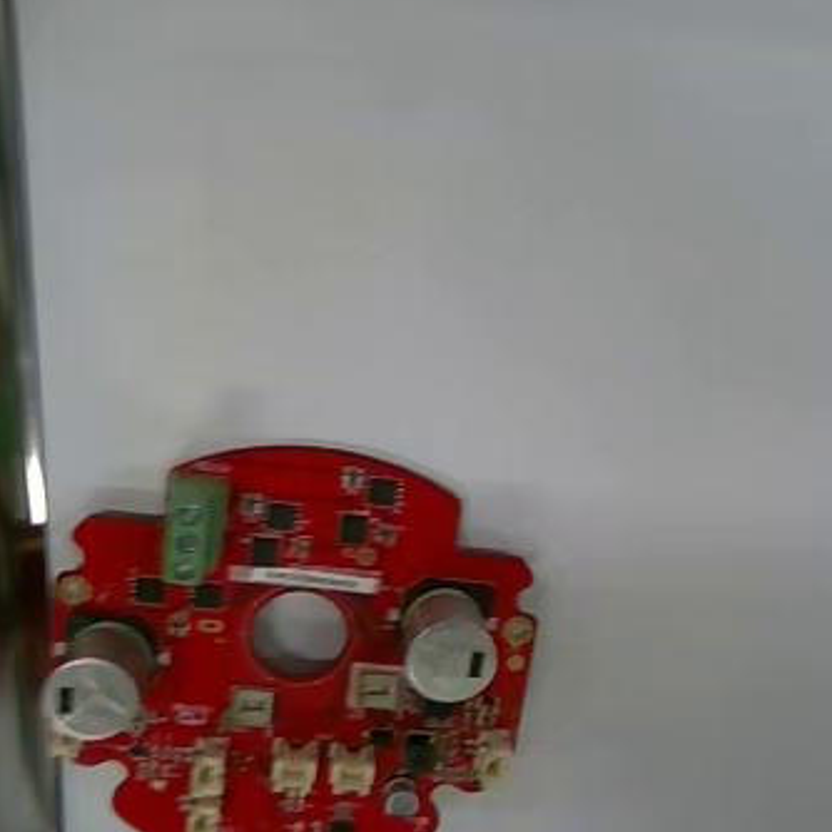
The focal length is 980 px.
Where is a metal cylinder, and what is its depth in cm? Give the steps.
Location: (447, 651)
Endpoints: (450, 589), (450, 706)
Apparent size = 706 - 589 = 117 px
Physical size ≈ 2.1 cm
Depth = focal length × physical size / apparent size = 980 × 2.1 / 117 = 17.6 cm
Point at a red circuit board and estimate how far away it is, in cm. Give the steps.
Location: (367, 541)
Endpoints: (52, 627), (523, 694)
Apparent size = √((523 - 52)² + (694 - 627)²) = 476 px
Physical size ≈ 9.1 cm
Depth = focal length × physical size / apparent size = 980 × 9.1 / 476 = 18.7 cm
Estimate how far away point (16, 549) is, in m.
0.18
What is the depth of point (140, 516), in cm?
18.0
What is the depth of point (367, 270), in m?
0.17
